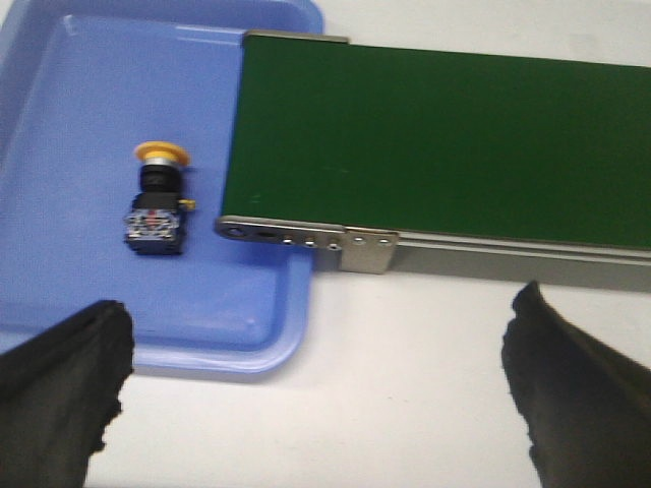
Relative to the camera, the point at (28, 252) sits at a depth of 0.356 metres.
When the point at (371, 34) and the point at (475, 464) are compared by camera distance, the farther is the point at (371, 34).
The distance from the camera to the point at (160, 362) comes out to 0.302 metres.
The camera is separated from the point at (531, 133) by 0.337 metres.
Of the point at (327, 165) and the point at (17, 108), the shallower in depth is the point at (327, 165).
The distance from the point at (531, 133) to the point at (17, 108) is 0.388 metres.
